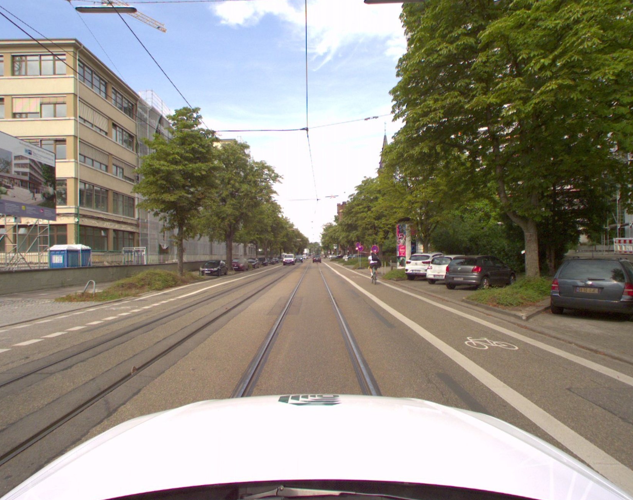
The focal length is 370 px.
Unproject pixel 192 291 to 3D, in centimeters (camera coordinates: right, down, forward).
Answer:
(-586, 191, 1726)

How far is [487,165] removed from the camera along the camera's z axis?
16.4 metres

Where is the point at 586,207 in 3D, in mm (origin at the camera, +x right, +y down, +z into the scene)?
(12230, -1910, 17279)

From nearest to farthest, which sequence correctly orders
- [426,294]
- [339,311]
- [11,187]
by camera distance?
[339,311]
[426,294]
[11,187]

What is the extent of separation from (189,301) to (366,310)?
623 centimetres

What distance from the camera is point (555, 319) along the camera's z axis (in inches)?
344

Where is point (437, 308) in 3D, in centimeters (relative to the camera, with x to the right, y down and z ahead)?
(346, 166, 1075)

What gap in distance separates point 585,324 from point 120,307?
12755mm

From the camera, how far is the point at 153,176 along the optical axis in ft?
74.2

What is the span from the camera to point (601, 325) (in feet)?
26.5

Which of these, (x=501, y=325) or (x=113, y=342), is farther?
(x=501, y=325)

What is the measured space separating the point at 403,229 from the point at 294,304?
19.5 meters

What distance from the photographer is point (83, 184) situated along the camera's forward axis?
115 ft

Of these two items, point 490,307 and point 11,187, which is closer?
point 490,307

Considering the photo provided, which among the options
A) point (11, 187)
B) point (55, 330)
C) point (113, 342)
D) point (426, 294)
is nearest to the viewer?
point (113, 342)

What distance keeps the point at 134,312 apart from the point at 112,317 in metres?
0.97

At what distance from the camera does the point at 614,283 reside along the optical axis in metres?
8.28

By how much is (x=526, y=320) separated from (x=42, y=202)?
20.8m

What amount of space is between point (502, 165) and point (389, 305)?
7.15 metres

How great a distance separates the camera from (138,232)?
4537 cm

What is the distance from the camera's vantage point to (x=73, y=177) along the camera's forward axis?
109ft

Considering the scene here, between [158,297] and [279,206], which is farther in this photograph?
[279,206]

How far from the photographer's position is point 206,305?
11409mm
